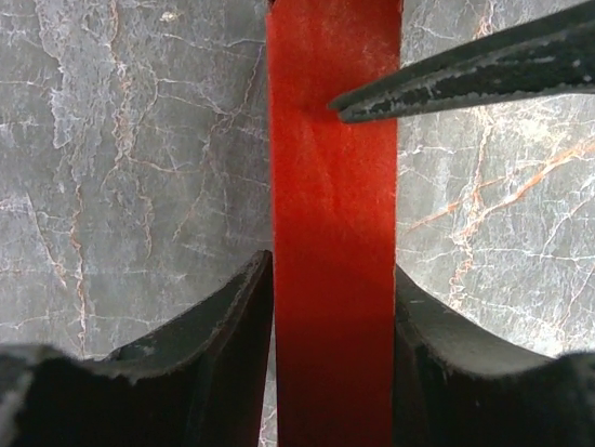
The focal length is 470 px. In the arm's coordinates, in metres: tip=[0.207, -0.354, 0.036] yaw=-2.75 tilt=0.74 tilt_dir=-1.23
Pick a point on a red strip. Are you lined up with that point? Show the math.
Red strip: at (335, 12)
Where the gripper would land if lowered straight down: (319, 261)
Gap right in the picture ≈ 0.003 m
Gap up in the picture ≈ 0.062 m
Picture right, in the arm's axes = (cos(yaw), sin(yaw)) = (cos(-2.75), sin(-2.75)) = (-0.924, -0.382)
Picture up, in the arm's axes = (-sin(yaw), cos(yaw)) = (0.382, -0.924)
Move = gap right × picture right + gap up × picture up = 0.003 × (-0.924, -0.382) + 0.062 × (0.382, -0.924) = (0.021, -0.058) m
New position = tip + move = (0.207, -0.354) + (0.021, -0.058) = (0.228, -0.412) m
Length of the move = √(0.021² + (-0.058)²) = 0.062 m
Lined up (within 0.02 m)? 0.062 ≥ 0.02, so no
